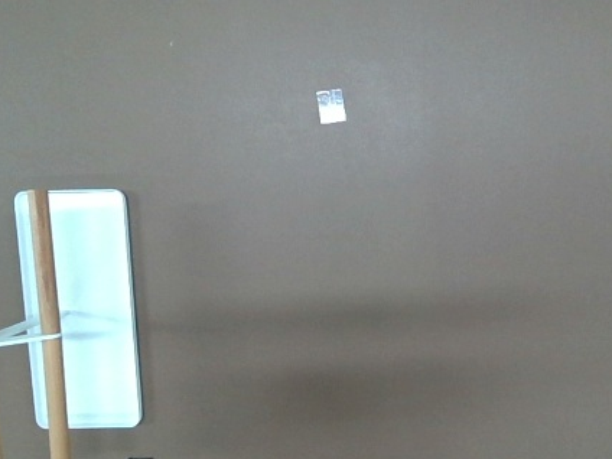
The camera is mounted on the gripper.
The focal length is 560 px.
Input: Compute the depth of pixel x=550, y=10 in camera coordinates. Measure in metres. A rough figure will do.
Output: Estimated at 0.52 m.
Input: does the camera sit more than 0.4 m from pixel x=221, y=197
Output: yes
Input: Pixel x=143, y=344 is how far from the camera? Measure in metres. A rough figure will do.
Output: Roughly 0.58 m from the viewpoint.
